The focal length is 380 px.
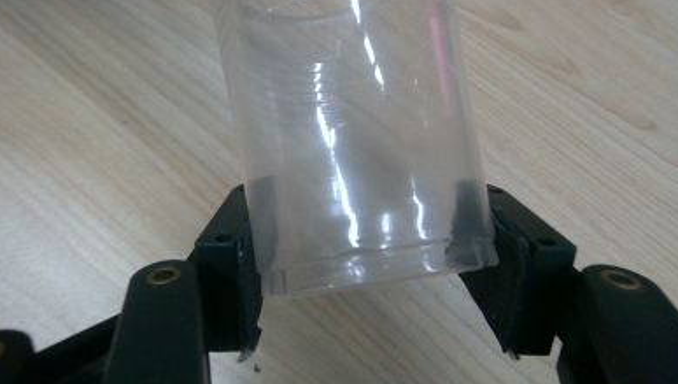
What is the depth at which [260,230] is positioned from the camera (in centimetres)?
7.7

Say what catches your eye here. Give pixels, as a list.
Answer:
- clear plastic cup (354, 139)

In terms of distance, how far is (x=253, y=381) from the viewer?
0.133 metres

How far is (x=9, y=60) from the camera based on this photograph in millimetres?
148

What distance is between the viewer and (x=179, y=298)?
0.196 ft

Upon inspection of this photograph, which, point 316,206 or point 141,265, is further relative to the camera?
point 141,265

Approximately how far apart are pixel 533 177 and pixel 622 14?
121 mm

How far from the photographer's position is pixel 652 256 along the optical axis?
0.176m

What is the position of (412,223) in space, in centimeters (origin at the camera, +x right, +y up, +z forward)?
(1.4, -0.6, 7.4)

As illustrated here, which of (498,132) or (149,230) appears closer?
(149,230)

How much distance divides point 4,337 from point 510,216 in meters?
0.091

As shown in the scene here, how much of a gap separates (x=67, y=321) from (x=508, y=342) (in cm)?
13.9

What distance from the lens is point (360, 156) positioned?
75 millimetres

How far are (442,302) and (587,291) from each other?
93 mm

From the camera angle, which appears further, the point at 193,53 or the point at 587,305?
the point at 193,53

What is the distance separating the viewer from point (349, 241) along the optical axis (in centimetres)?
7.2

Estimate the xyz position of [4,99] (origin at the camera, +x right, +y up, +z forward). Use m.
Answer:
(-0.131, 0.036, 0.144)

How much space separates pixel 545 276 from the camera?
71 millimetres
